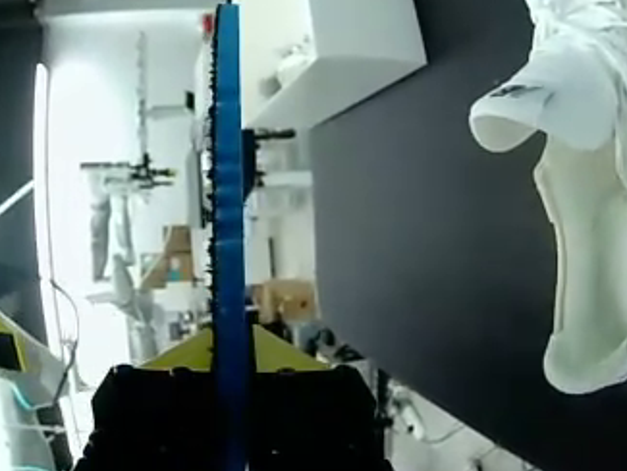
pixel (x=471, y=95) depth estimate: 0.37 m
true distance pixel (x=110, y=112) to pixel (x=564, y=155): 4.75 m
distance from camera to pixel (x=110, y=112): 4.06 m
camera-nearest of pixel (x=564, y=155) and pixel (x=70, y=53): pixel (x=564, y=155)
